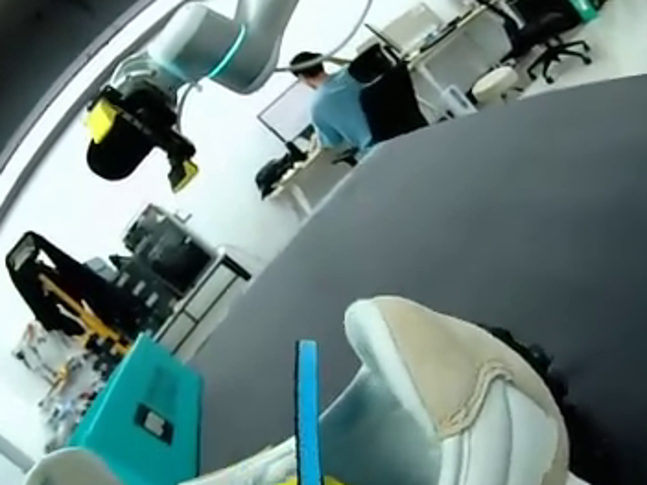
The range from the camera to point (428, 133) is 28.2 inches.
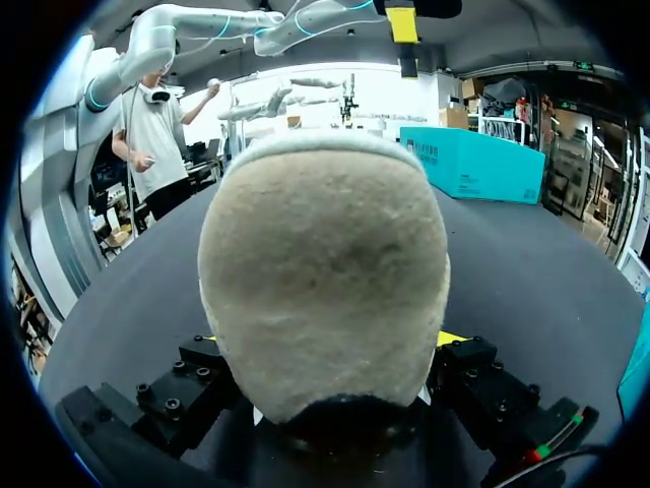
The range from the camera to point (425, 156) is 18.3 inches.
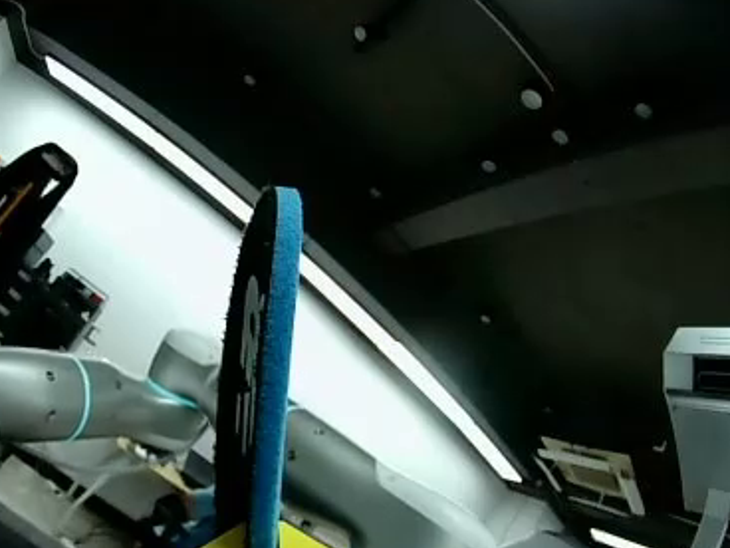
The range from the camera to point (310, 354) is 131.6 inches.
